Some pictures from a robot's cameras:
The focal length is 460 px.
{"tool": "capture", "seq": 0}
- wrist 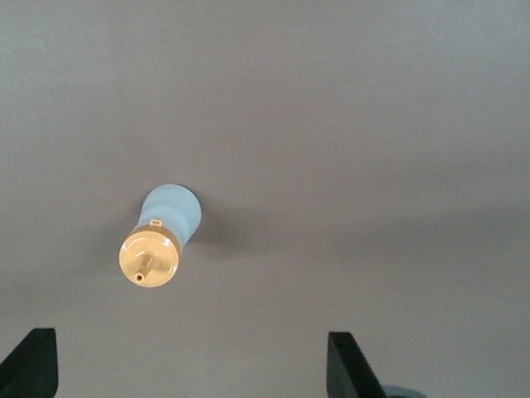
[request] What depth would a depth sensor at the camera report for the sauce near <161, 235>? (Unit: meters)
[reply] Maybe 0.400 m.
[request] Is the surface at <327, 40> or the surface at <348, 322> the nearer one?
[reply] That would be the surface at <327, 40>.
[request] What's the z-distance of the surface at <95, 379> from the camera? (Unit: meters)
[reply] Roughly 0.603 m from the viewpoint.
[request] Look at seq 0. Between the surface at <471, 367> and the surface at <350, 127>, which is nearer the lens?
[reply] That would be the surface at <350, 127>.
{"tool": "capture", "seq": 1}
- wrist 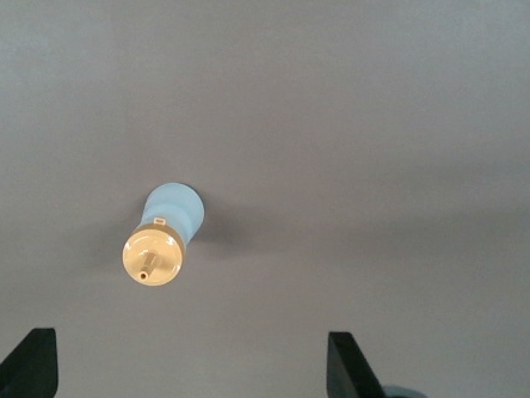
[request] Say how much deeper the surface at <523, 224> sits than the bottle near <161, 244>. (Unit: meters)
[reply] Something like 0.182 m.
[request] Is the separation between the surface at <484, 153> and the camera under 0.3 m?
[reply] no
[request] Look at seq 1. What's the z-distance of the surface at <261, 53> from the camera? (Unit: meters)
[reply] 0.515 m or so.
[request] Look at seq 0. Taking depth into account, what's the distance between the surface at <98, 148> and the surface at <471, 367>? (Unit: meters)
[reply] 0.545 m or so.
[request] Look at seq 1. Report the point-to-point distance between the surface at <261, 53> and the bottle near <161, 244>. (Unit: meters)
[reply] It's about 0.250 m.
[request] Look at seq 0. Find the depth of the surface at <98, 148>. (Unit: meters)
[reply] It's 0.531 m away.
